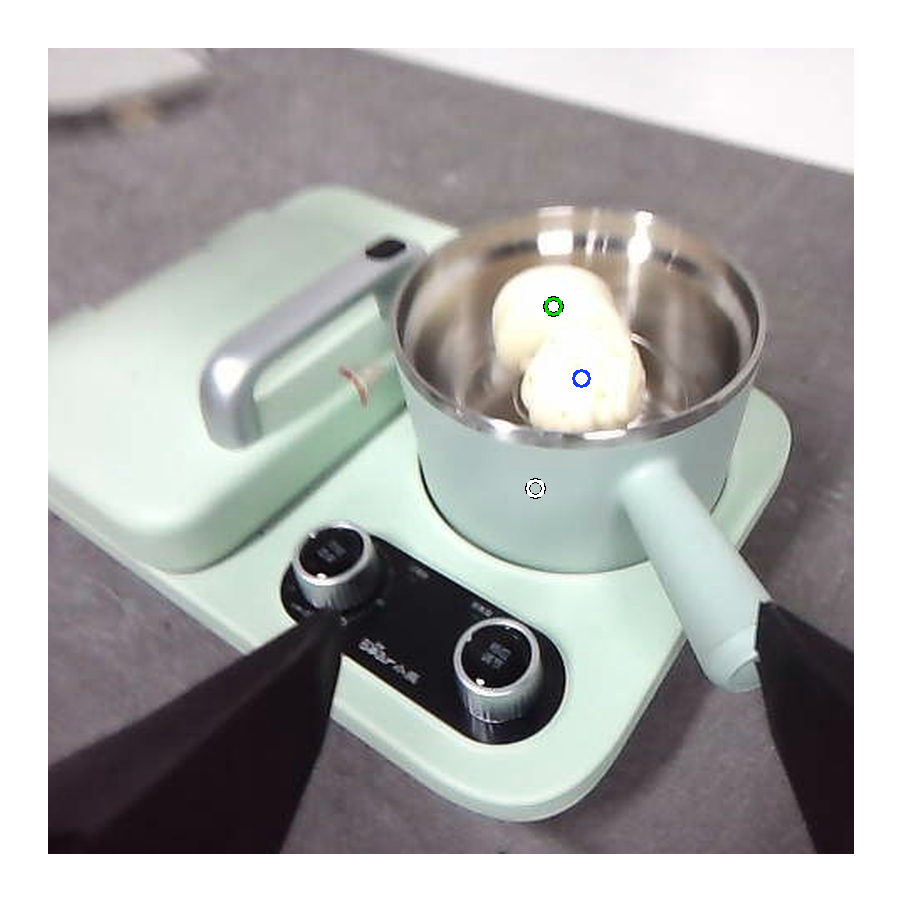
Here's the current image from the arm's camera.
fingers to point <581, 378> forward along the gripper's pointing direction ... 0.202 m
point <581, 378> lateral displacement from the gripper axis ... 0.013 m to the right
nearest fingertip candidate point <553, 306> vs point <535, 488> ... point <535, 488>
